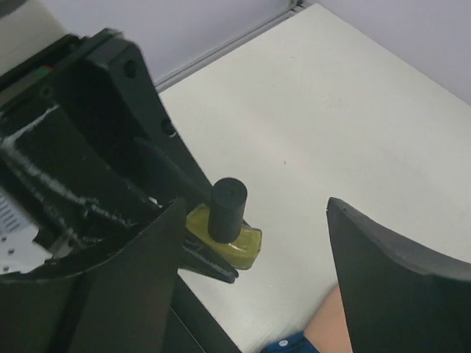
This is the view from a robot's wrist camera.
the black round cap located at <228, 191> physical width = 0.6 inches
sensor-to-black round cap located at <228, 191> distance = 5.2 inches
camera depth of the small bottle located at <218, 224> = 5.7 inches
